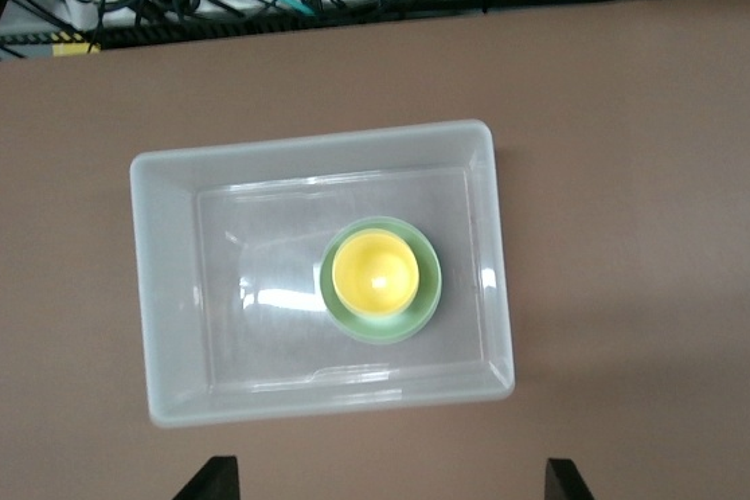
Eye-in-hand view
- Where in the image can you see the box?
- <234, 315>
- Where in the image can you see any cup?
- <377, 269>
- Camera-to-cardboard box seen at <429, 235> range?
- The camera can't see the cardboard box from here.
